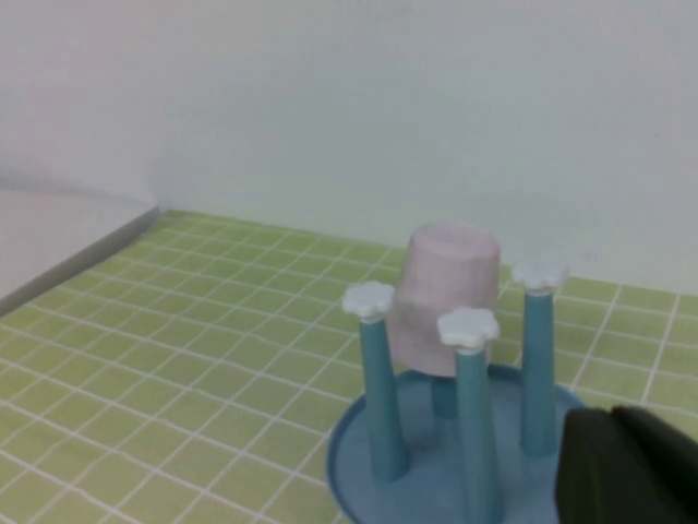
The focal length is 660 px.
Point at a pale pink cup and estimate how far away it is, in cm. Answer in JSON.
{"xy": [452, 262], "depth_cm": 41.0}
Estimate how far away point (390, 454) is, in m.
0.428
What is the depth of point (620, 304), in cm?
58.5
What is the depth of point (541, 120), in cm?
58.5
